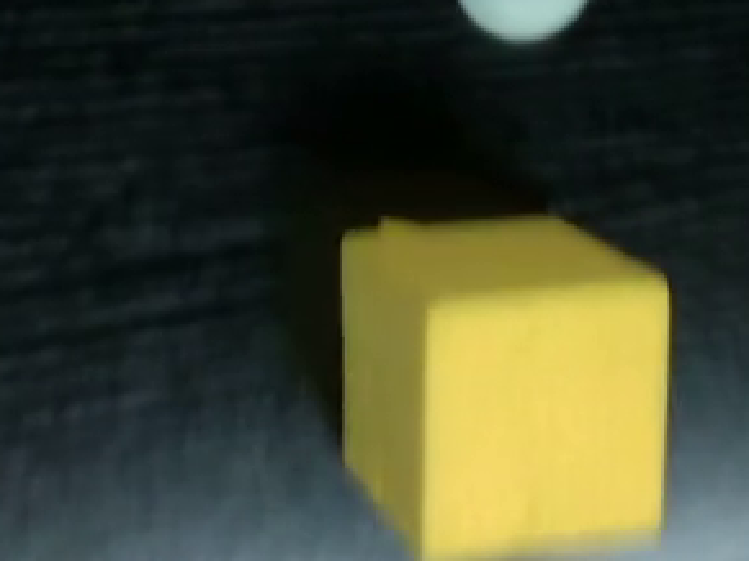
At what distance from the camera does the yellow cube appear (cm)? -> 21.1
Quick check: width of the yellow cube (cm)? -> 4.9
